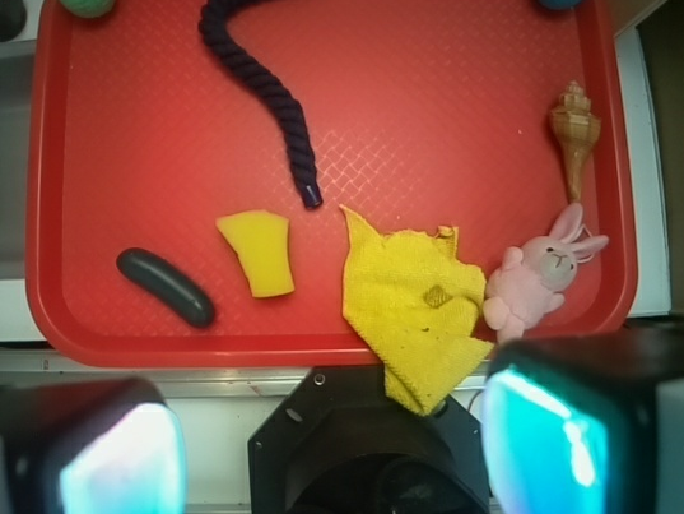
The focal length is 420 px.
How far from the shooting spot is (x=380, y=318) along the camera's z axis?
0.258 metres

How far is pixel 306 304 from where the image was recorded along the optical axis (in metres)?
0.274

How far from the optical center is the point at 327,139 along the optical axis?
0.281m

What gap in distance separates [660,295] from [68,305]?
0.420 m

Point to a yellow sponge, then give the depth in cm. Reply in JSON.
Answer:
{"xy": [257, 253], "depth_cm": 25.5}

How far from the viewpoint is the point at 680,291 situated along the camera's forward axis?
0.963ft

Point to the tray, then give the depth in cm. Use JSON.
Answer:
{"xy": [459, 96], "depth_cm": 28.8}

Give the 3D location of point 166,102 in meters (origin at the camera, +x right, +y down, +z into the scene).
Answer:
(-0.120, -0.105, 0.279)

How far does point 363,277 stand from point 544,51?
0.209 metres

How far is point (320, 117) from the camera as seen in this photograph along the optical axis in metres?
0.282

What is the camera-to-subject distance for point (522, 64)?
0.291 m

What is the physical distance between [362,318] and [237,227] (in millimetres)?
95

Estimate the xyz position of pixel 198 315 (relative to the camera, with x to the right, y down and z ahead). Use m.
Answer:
(-0.088, 0.036, 0.256)

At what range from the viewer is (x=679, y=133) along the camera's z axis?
0.282 meters

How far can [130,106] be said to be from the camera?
27.9 centimetres

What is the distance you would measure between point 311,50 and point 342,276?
0.514ft
